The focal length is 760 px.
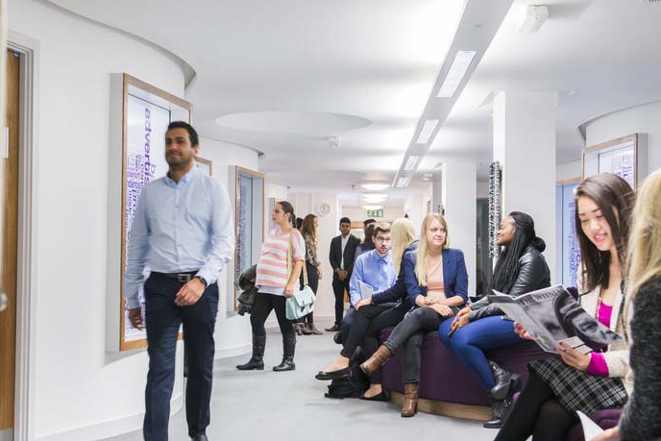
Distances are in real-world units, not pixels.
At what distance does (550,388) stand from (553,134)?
486 centimetres

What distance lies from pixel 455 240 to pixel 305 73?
6343 mm

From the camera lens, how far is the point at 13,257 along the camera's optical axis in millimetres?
3933

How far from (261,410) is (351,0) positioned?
105 inches

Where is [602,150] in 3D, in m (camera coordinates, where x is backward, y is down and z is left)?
(-8.62, -0.79, -3.06)

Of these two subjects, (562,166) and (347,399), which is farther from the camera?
(562,166)

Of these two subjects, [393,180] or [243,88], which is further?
[393,180]

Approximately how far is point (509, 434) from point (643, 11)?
3.26 meters

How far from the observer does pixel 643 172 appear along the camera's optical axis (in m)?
7.83

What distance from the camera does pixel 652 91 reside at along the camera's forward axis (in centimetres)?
724

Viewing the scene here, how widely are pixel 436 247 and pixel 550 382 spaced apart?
293 centimetres

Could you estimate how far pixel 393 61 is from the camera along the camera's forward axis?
584 cm

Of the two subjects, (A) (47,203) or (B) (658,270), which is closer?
(B) (658,270)

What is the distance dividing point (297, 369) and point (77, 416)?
2.94 meters

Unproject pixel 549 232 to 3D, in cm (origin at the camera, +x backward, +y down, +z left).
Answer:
(-682, 10, -195)

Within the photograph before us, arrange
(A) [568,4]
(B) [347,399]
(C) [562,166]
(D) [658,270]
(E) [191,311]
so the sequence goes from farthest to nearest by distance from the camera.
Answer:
1. (C) [562,166]
2. (B) [347,399]
3. (A) [568,4]
4. (E) [191,311]
5. (D) [658,270]

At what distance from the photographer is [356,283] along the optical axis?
6231 mm

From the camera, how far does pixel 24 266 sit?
3.94 metres

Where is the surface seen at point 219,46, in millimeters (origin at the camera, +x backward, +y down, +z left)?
(-5275, -1200, 767)

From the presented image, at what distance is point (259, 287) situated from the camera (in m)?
6.94

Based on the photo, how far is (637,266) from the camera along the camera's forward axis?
66.6 inches

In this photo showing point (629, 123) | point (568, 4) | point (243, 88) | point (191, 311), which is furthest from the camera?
point (629, 123)

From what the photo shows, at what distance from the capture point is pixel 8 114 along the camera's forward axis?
3.94 m
